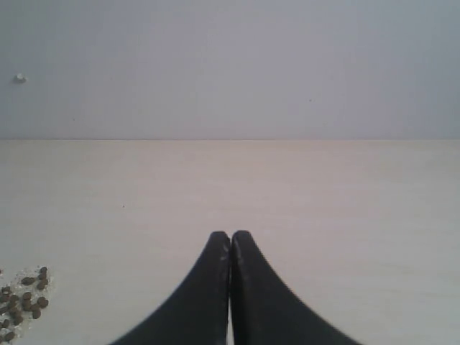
> How far must you still advance to be level with the beans at column 26, row 298 (millimetres)?
189 mm
> To center the beans at column 26, row 298 on the gripper's axis, what sideways and vertical motion is required (millimetres)?
Left: 201 mm; down: 186 mm
